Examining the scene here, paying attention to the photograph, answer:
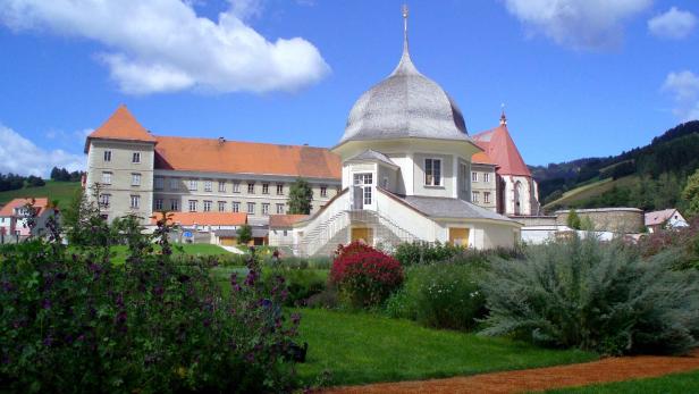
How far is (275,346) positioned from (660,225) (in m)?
14.9

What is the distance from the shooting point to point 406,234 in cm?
2886

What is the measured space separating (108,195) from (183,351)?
68.9 m

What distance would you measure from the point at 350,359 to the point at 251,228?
5255cm

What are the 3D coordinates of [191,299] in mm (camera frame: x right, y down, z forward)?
(-1513, 976, 6191)

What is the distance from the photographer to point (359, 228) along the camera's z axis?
3002 cm

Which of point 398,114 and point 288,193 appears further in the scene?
point 288,193

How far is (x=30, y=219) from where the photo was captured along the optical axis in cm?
641

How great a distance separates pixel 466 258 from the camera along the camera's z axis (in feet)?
59.3

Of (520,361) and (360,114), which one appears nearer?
(520,361)

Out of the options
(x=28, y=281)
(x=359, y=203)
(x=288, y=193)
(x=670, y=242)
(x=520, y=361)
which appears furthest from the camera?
(x=288, y=193)

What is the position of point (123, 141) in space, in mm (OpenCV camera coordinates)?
(-24503, -6018, 70125)

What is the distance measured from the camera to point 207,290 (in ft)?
22.6

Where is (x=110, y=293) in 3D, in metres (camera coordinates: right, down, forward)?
(-2.14, 0.87, 5.82)

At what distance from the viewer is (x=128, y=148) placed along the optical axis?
70438 millimetres

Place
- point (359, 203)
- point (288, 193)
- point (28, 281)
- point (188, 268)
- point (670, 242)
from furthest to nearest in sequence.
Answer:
1. point (288, 193)
2. point (359, 203)
3. point (670, 242)
4. point (188, 268)
5. point (28, 281)

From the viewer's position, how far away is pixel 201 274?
22.7 ft

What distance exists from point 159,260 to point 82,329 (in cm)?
115

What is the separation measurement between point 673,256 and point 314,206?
68.7 meters

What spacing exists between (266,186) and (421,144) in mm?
49331

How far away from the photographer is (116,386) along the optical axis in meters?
5.54

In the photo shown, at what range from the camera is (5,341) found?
514cm

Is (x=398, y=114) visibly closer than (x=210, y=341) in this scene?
No
